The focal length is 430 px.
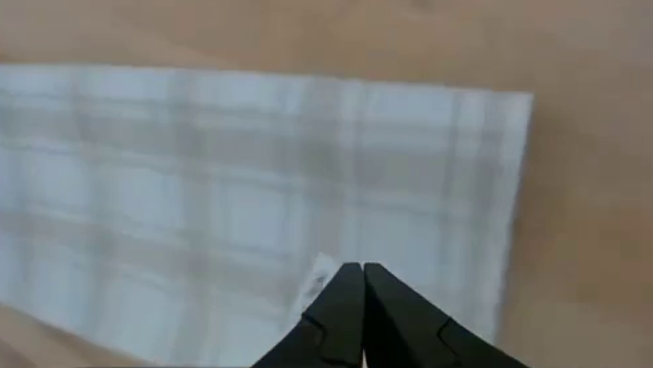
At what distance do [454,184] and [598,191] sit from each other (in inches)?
2.17

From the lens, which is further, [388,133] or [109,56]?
[109,56]

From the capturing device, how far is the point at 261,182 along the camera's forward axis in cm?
22.9

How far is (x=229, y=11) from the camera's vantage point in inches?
8.95

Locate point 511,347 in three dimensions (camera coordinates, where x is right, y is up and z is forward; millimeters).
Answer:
(84, -74, 191)

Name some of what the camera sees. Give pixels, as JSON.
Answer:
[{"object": "label", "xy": [317, 283]}]

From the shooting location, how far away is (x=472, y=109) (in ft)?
0.595

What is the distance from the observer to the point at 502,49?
17.8 cm

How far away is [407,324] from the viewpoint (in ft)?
0.233

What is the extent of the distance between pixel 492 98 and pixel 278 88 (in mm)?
102

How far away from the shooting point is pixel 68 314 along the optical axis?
1.036 feet

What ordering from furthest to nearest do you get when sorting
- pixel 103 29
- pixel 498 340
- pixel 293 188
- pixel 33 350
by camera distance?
pixel 33 350 → pixel 103 29 → pixel 293 188 → pixel 498 340

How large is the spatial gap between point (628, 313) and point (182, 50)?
0.823 feet

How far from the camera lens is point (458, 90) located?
0.185 m

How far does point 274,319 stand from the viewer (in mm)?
240

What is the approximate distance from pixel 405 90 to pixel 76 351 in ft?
1.022

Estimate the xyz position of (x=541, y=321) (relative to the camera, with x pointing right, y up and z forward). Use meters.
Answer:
(0.094, -0.060, 0.185)
